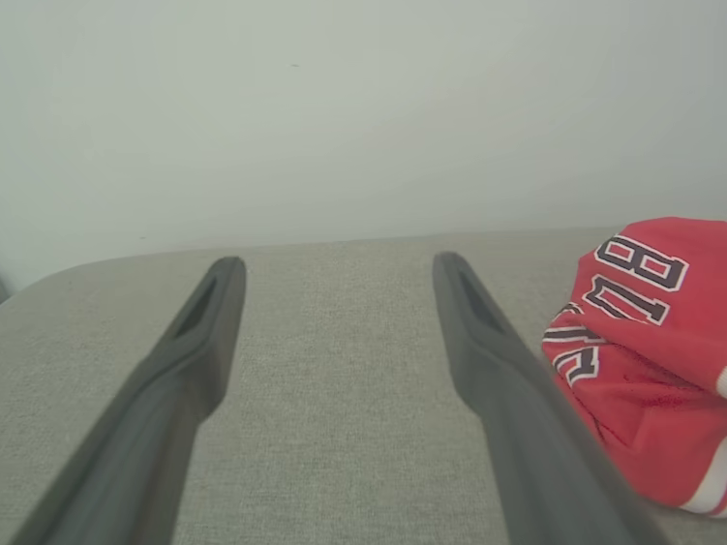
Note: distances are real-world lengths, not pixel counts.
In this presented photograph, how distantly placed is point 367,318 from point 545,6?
0.443 metres

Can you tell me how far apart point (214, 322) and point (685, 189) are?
2.405 ft

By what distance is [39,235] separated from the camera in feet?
2.400

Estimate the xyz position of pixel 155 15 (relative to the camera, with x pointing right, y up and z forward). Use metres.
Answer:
(-0.260, 0.321, 0.558)

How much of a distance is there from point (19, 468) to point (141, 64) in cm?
50.5

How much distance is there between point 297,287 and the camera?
1.364ft

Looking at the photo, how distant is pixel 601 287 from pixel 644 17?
1.389 feet

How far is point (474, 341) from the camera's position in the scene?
0.268 ft

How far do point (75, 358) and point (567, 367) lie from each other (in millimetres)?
341

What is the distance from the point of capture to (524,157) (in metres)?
0.624

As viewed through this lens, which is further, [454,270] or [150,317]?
[150,317]

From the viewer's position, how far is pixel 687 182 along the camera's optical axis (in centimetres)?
62.9

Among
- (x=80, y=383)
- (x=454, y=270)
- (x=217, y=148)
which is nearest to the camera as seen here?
(x=454, y=270)

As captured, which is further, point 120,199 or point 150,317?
point 120,199

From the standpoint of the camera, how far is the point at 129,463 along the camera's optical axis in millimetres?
64

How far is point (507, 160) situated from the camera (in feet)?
2.054

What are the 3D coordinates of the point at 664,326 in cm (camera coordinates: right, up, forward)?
(16.8, -3.0, 26.3)

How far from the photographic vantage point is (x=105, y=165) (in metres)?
0.662

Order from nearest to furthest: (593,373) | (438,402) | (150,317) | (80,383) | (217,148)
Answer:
(593,373) → (438,402) → (80,383) → (150,317) → (217,148)

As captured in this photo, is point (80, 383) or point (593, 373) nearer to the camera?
point (593, 373)

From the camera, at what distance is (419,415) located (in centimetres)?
27.6

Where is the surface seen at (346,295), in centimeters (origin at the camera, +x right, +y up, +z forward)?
(-1.4, -1.9, 39.2)

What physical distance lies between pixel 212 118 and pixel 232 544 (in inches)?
21.08
